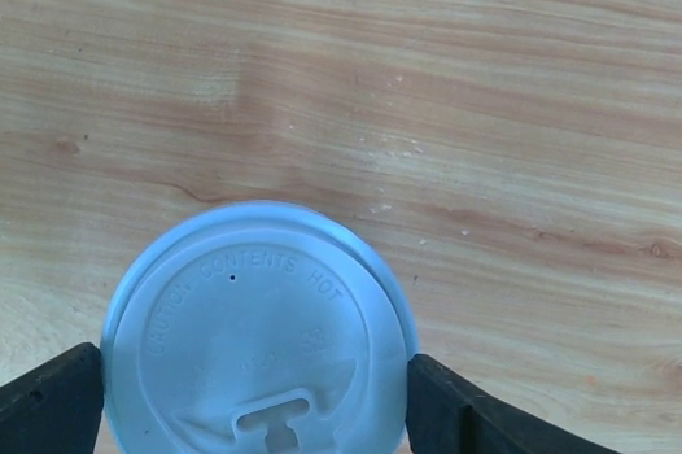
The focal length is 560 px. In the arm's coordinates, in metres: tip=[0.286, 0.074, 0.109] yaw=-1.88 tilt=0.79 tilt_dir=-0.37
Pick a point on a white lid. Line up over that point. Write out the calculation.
White lid: at (259, 344)
Spot straight below the gripper: (253, 359)
Error right in the image ≈ 0.001 m
Error up in the image ≈ 0.006 m
Image right, in the arm's axes = (cos(yaw), sin(yaw)) = (cos(-1.88), sin(-1.88)) = (-0.304, -0.953)
Image up, in the arm's axes = (-sin(yaw), cos(yaw)) = (0.953, -0.304)
Move = error right * image right + error up * image up = 0.001 * (-0.304, -0.953) + 0.006 * (0.953, -0.304) = (0.005, -0.003) m
Target = tip + move = (0.286, 0.074) + (0.005, -0.003) = (0.291, 0.071) m
Length of the move = sqrt(0.005^2 + (-0.003)^2) = 0.006 m
Lined up before the move (within 0.02 m)? 0.006 < 0.02, so yes
